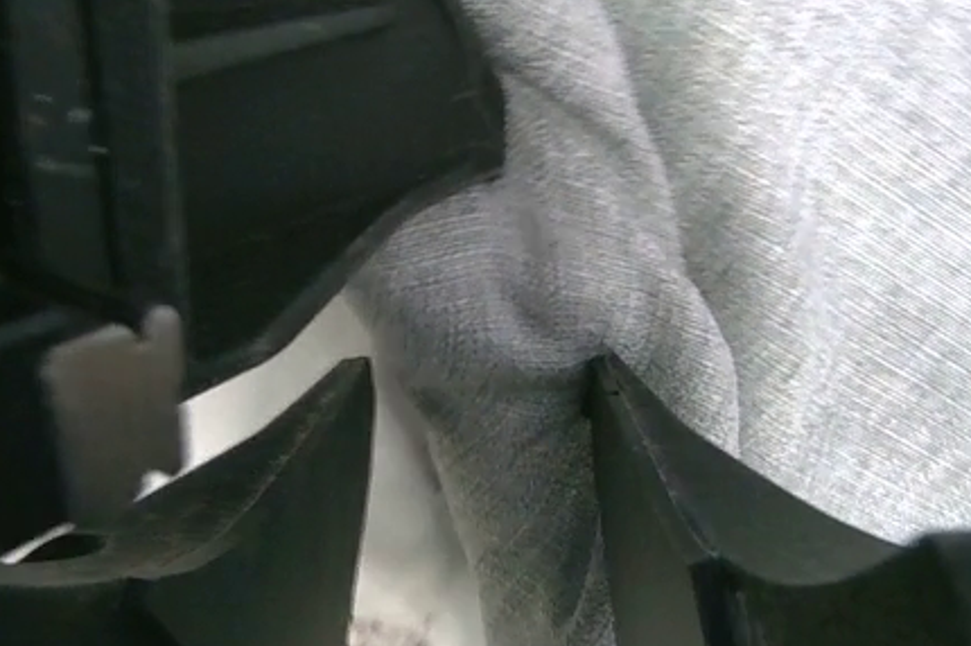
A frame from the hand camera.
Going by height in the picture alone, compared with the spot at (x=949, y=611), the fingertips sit higher.
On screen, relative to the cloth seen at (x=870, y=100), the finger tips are lower.
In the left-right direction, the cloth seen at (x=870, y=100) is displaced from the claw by 6.6 centimeters to the right.
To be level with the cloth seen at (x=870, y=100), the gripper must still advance 3.7 centimeters.
